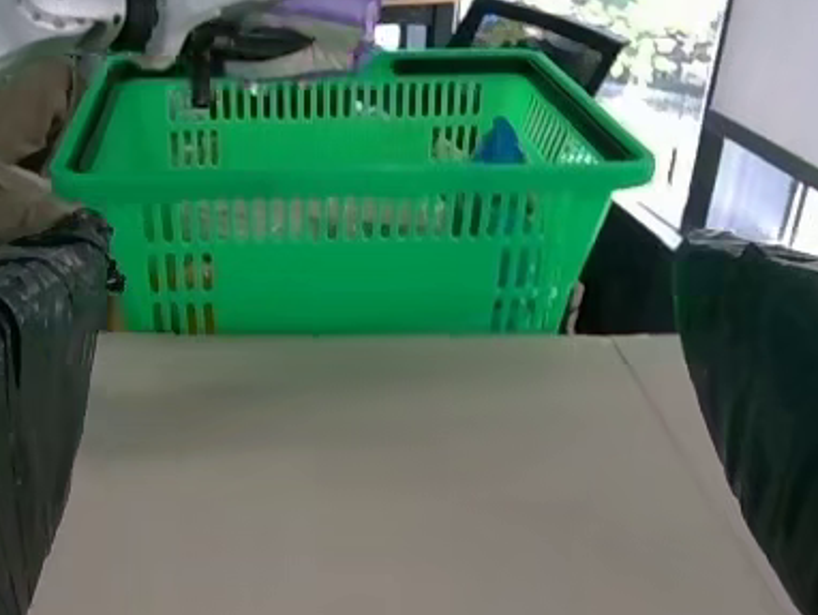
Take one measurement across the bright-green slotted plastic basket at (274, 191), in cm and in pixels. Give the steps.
True size: about 36.4 cm
Endpoints: (58, 191), (613, 191)
Apparent size = 613 - 58 = 555 px
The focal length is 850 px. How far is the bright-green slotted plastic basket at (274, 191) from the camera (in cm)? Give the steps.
Depth = focal length * true size / apparent size = 850 * 36.4 / 555 = 55.7 cm
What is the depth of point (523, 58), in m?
0.792
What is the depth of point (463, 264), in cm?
59.0
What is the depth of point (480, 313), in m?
0.605
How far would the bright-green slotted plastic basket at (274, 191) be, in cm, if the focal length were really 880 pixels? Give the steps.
Depth = focal length * true size / apparent size = 880 * 36.4 / 555 = 57.7 cm
